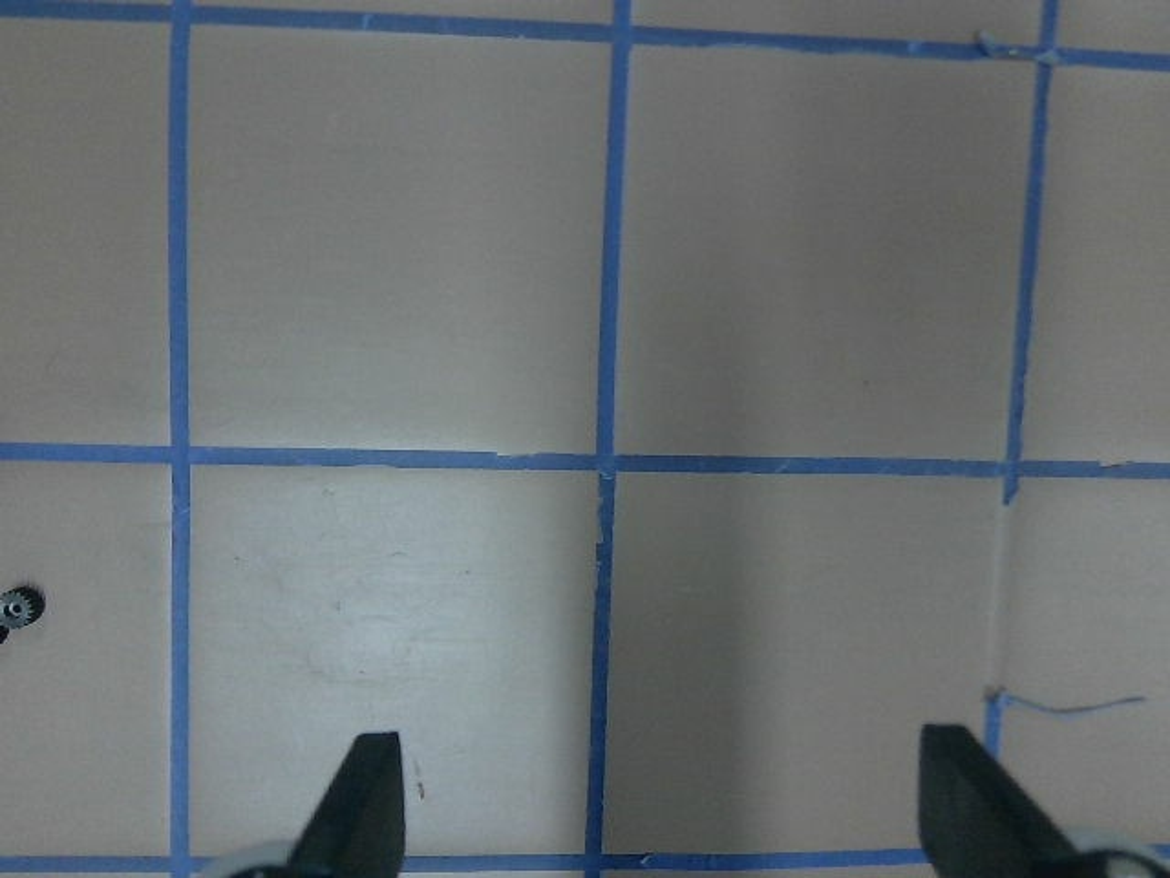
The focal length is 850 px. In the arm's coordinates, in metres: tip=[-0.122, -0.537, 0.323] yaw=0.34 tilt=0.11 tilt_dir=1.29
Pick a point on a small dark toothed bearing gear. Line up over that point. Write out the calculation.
Small dark toothed bearing gear: at (22, 604)
Going straight down, the gripper lands at: (579, 530)
Offset right in the picture ≈ -0.309 m
Offset up in the picture ≈ -0.031 m
Picture right, in the arm's axes = (cos(yaw), sin(yaw)) = (cos(0.34), sin(0.34)) = (0.943, 0.333)
Picture up, in the arm's axes = (-sin(yaw), cos(yaw)) = (-0.333, 0.943)
Move = offset right × picture right + offset up × picture up = -0.309 × (0.943, 0.333) + (-0.031) × (-0.333, 0.943) = (-0.281, -0.132) m
New position = tip + move = (-0.122, -0.537) + (-0.281, -0.132) = (-0.403, -0.669) m
Distance to move = √((-0.281)² + (-0.132)²) = 0.310 m
Already lined up (within 0.02 m)? 0.310 ≥ 0.02, so no
